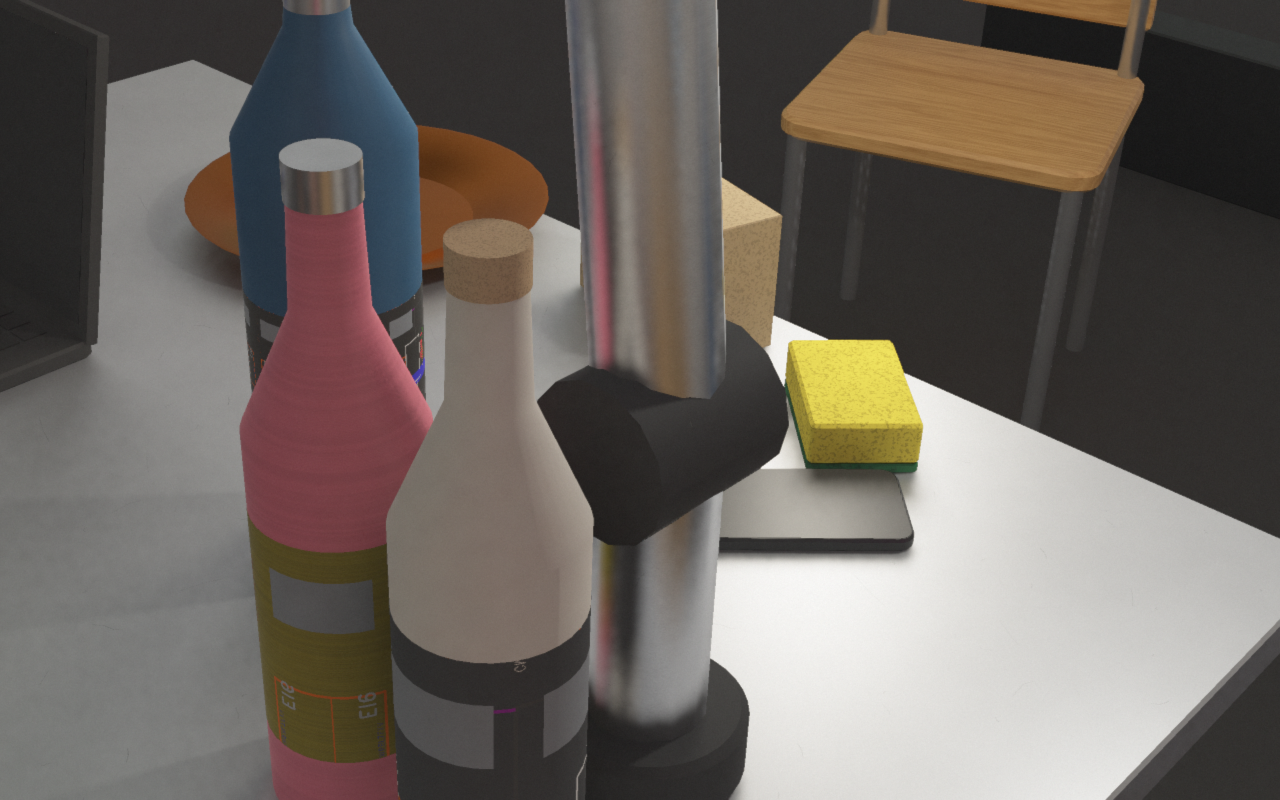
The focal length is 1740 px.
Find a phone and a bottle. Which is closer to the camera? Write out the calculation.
Phone: pixel (816, 511), depth: about 96.6 cm
Bottle: pixel (490, 557), depth: about 60.7 cm
Depths: 60.7 < 96.6
Closer to the camera: bottle
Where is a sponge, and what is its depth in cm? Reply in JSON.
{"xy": [852, 405], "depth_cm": 101.6}
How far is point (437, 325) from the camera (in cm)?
114.6
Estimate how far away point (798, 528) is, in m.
0.95
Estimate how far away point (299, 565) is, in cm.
68.5
